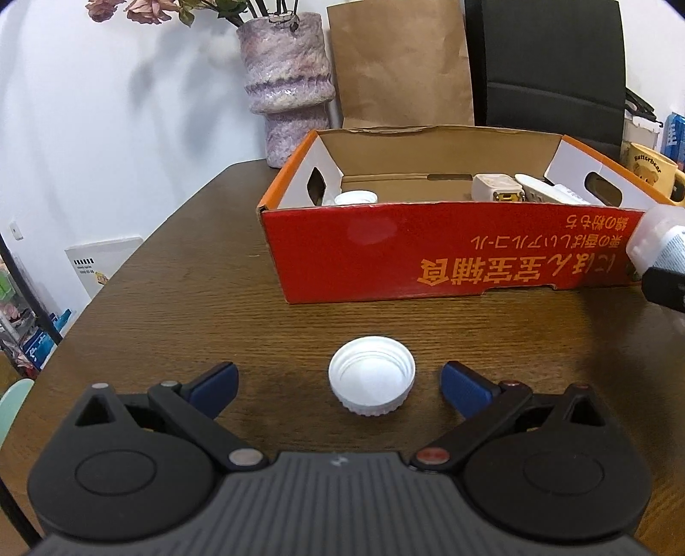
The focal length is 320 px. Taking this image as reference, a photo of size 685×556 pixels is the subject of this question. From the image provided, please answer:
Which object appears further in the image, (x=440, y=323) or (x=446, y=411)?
(x=440, y=323)

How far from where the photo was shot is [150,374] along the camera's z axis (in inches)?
6.95

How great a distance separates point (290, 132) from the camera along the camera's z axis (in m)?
0.43

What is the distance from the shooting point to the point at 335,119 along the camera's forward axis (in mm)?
504

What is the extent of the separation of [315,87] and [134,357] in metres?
0.40

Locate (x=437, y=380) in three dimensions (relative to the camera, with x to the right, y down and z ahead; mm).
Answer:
(50, 49, 156)

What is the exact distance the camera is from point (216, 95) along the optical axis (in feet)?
1.63

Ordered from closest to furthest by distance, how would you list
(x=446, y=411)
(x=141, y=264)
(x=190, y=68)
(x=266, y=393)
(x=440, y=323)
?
(x=446, y=411) < (x=266, y=393) < (x=440, y=323) < (x=141, y=264) < (x=190, y=68)

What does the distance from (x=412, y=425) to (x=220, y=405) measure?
8.7 cm

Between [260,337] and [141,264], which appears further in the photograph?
[141,264]

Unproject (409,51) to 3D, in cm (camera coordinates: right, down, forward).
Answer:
(10.0, -34.1, 36.7)

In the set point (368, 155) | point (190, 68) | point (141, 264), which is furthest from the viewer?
point (190, 68)

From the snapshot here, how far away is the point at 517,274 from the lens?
0.19 meters

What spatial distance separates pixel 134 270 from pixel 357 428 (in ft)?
0.92

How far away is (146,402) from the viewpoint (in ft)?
0.27

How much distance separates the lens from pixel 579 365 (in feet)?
0.47

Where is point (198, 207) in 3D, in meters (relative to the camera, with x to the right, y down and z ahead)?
(-0.192, -0.106, 0.396)

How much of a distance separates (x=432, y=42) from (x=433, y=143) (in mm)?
183

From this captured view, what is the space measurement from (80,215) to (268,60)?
30.79 inches

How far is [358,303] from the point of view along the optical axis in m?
0.21

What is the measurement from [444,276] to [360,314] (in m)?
0.06

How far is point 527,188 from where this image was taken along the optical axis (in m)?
0.26
